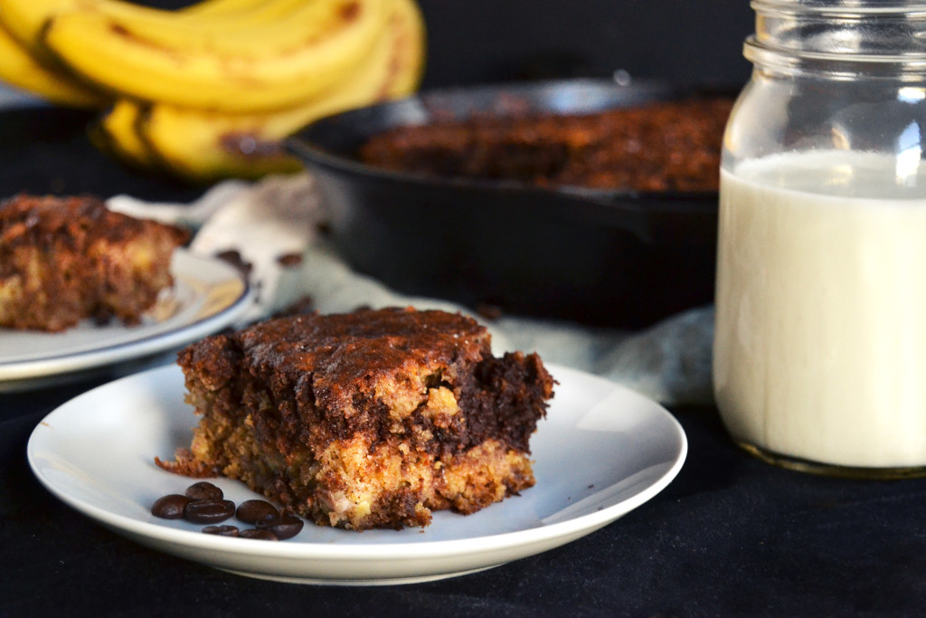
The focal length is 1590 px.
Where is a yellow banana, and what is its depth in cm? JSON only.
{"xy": [123, 137], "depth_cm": 79.4}
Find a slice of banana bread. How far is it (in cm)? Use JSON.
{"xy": [363, 416], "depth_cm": 39.6}
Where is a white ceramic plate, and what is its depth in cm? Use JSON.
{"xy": [561, 509], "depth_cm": 40.8}
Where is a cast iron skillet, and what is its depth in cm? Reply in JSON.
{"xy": [513, 217], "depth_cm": 53.9}
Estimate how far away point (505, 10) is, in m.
0.951
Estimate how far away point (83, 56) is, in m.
0.703
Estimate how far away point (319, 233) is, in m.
0.675
